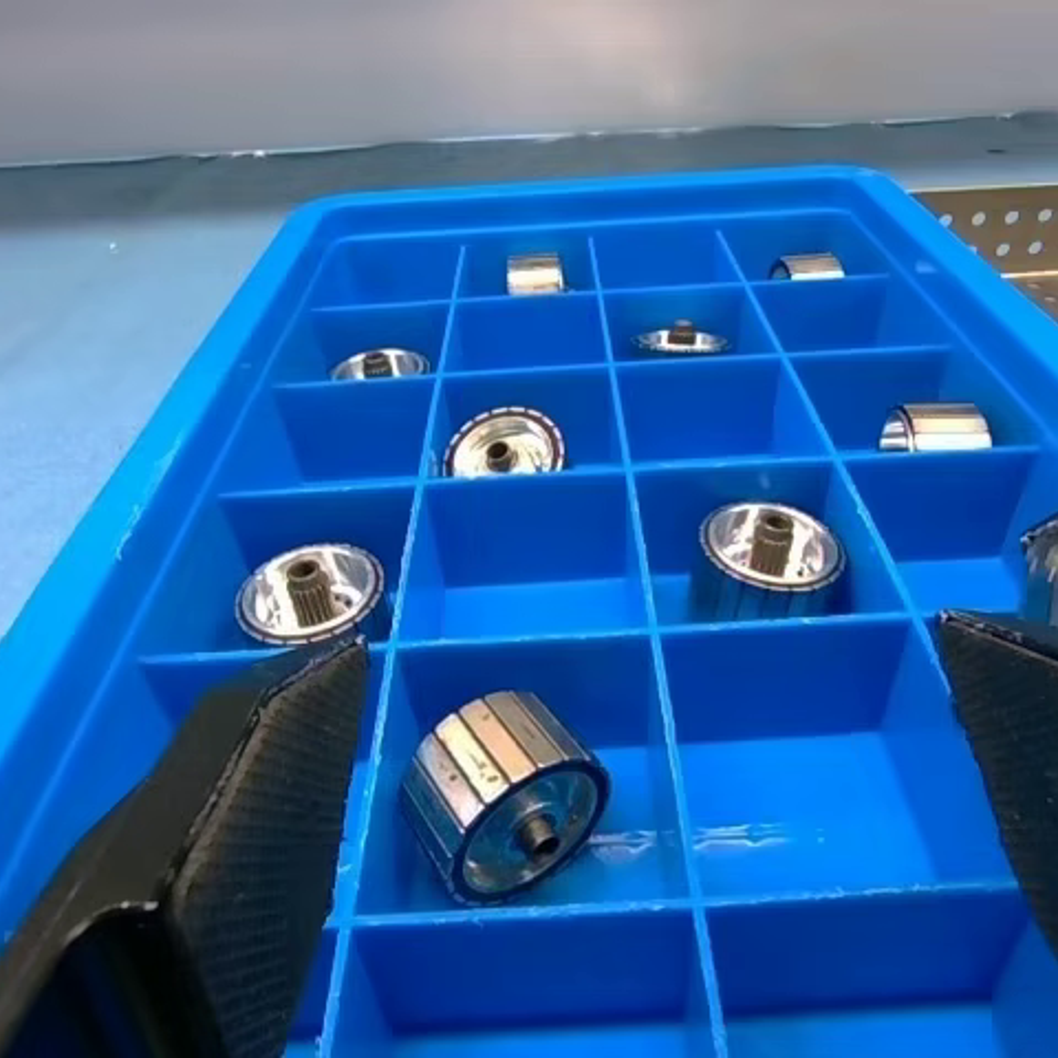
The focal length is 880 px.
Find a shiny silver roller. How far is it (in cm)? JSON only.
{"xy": [503, 783], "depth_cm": 14.7}
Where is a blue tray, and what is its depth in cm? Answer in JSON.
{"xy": [693, 942], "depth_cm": 12.5}
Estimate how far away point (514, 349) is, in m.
0.30
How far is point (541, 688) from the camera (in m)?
0.18
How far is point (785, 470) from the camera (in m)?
0.21
